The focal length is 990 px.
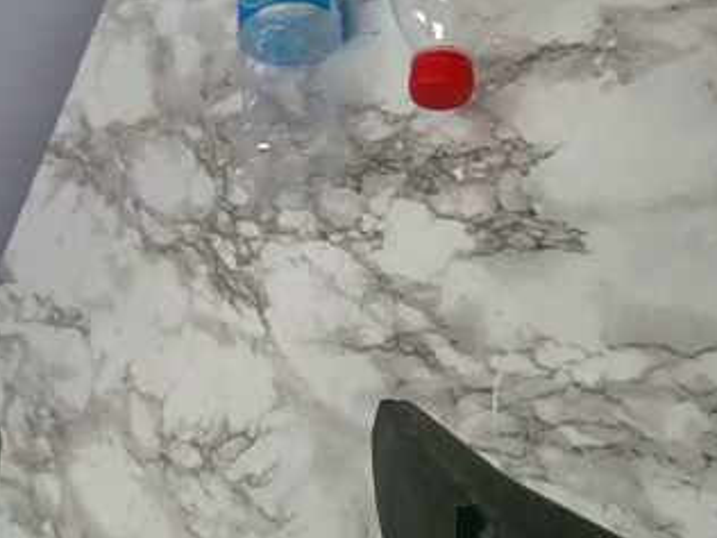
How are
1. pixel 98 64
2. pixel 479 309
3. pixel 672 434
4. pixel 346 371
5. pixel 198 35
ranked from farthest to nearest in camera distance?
pixel 98 64 → pixel 198 35 → pixel 346 371 → pixel 479 309 → pixel 672 434

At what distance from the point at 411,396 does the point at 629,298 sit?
0.118 m

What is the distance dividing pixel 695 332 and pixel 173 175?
400mm

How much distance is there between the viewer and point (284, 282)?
586 mm

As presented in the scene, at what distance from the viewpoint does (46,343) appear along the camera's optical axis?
749 millimetres

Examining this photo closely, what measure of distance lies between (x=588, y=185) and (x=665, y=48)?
6.9cm

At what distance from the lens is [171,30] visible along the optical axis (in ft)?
2.500

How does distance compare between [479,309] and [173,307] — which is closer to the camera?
[479,309]

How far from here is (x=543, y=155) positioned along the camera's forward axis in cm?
49.1

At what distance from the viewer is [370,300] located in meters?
0.535

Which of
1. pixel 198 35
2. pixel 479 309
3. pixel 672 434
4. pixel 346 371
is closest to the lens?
pixel 672 434

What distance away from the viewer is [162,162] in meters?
0.712

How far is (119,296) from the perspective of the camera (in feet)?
2.297

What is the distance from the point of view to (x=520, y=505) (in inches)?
4.02

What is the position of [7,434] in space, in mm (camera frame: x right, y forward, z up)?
(-278, 747, -131)

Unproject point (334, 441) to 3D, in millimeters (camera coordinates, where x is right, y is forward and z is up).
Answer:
(-14, 520, -91)

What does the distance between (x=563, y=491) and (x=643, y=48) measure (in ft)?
0.670

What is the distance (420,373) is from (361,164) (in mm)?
138

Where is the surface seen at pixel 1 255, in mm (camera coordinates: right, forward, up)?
(-333, 879, 13)

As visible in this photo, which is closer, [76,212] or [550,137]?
[550,137]

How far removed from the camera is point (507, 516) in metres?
0.098

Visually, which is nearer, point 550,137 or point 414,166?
point 550,137

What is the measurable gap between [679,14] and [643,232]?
0.337 feet
